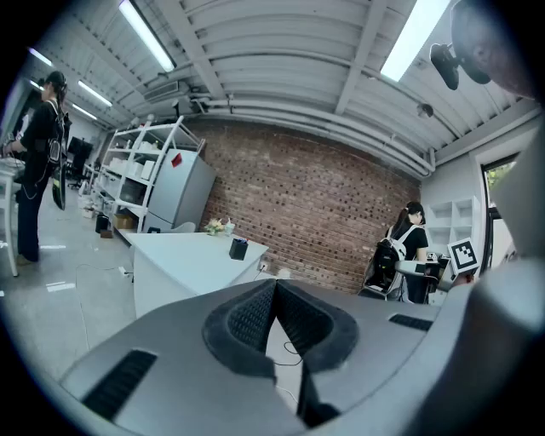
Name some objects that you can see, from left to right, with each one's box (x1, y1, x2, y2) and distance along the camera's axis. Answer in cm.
- gray refrigerator: [143, 149, 215, 232]; 122.6 cm
- white chair: [162, 221, 196, 233]; 111.7 cm
- flower bouquet: [204, 219, 224, 236]; 116.0 cm
- white bottle: [224, 218, 235, 237]; 136.8 cm
- black pen holder: [229, 238, 248, 261]; 80.2 cm

